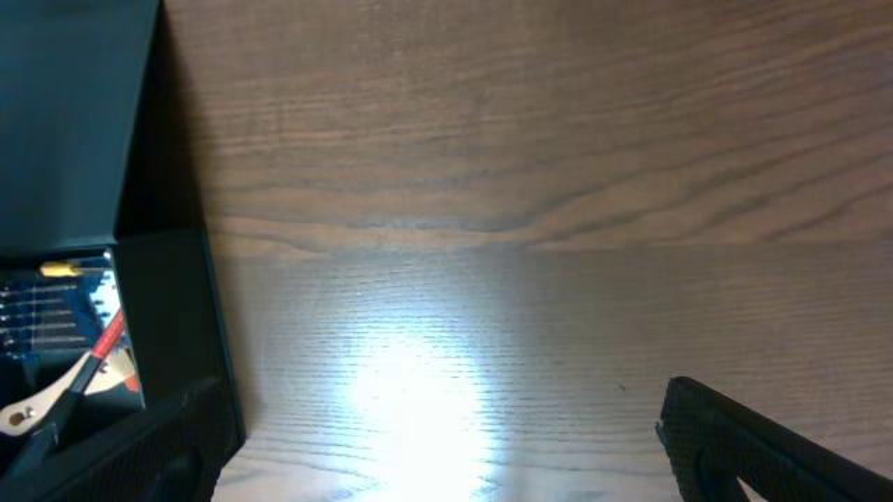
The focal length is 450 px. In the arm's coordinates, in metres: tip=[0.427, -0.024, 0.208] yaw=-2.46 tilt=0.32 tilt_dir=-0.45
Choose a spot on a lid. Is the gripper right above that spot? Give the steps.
Lid: pixel (73, 41)
Going straight down, the gripper lands at: (489, 255)
Gap right in the picture ≈ -0.291 m
Gap up in the picture ≈ 0.147 m
Picture right, in the arm's axes = (cos(yaw), sin(yaw)) = (cos(-2.46), sin(-2.46)) = (-0.777, -0.630)
Picture up, in the arm's axes = (-sin(yaw), cos(yaw)) = (0.630, -0.777)
Move = gap right × picture right + gap up × picture up = -0.291 × (-0.777, -0.630) + 0.147 × (0.630, -0.777) = (0.319, 0.069) m
Goal = tip + move = (0.427, -0.024) + (0.319, 0.069) = (0.746, 0.045) m
Length of the move = √(0.319² + 0.069²) = 0.326 m
Lined up (within 0.02 m)? 0.326 ≥ 0.02, so no
